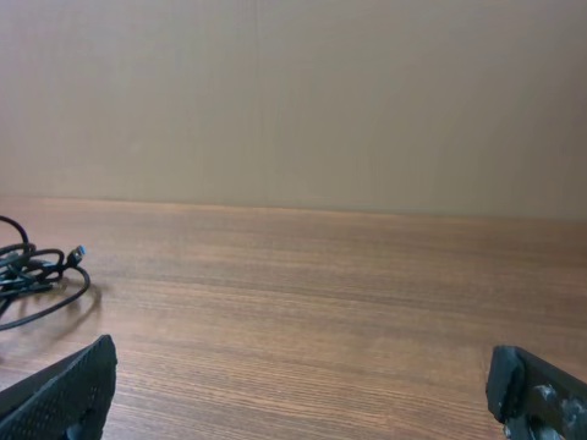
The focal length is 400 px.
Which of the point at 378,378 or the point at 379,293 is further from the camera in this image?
the point at 379,293

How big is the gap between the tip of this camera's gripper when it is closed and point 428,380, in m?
0.266

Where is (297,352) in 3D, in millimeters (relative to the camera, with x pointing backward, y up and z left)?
(-357, -120, -4)

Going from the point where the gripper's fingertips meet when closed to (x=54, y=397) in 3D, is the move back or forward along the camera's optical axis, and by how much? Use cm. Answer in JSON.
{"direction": "back", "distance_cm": 2.1}

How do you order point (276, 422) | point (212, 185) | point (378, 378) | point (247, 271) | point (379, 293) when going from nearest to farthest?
point (276, 422)
point (378, 378)
point (379, 293)
point (247, 271)
point (212, 185)

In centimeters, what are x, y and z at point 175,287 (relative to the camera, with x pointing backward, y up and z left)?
(-46.5, -7.9, 13.6)

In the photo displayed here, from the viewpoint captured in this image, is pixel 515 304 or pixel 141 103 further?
pixel 141 103

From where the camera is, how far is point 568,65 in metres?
0.486

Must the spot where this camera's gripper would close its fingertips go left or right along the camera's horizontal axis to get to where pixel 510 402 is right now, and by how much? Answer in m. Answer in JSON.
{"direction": "right", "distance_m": 0.046}

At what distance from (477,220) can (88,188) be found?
681 millimetres

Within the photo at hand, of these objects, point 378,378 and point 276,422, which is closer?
point 276,422

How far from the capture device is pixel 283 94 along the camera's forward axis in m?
0.591

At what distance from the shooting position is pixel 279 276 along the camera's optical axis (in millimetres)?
473

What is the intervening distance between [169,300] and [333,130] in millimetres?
335

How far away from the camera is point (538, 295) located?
16.04 inches

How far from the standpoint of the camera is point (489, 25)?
0.489 meters

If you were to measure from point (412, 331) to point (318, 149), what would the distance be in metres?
0.331

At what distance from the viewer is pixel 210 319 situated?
16.02 inches

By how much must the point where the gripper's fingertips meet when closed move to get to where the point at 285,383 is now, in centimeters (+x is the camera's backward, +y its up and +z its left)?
(-23.2, -10.0, 1.0)

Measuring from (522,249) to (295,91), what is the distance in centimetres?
38.0

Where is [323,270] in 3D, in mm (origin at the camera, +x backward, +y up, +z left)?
(-479, -61, -37)

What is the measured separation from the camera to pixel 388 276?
45.9cm

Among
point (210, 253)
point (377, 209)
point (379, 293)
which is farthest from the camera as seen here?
point (377, 209)

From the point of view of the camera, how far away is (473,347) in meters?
0.347

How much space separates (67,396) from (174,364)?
0.297 m

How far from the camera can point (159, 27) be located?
0.592 meters

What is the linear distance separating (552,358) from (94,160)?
735 mm
